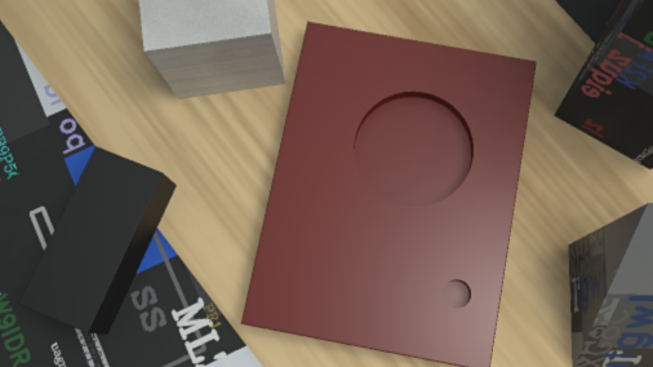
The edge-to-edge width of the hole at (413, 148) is 52 mm.
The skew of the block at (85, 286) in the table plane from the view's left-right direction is 67°.
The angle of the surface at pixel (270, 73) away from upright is 0°.
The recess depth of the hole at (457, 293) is 5 mm.
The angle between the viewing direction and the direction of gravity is 15°.
